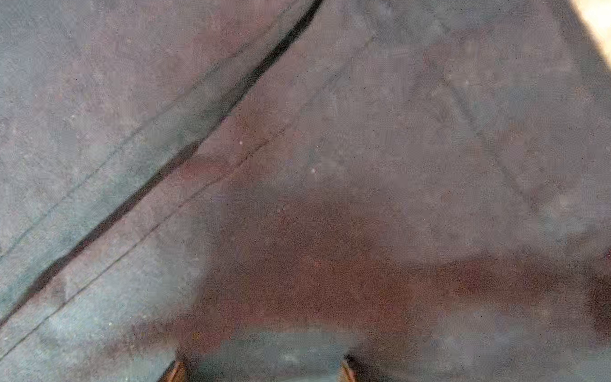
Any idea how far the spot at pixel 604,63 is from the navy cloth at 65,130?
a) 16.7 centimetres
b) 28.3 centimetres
a)
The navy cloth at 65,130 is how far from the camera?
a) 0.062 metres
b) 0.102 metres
b)
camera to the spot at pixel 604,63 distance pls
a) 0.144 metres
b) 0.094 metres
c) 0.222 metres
b)
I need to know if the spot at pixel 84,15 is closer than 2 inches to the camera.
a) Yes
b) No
b)
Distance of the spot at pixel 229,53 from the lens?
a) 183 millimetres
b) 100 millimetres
b)
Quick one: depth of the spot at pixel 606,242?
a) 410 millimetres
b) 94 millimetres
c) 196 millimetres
b)
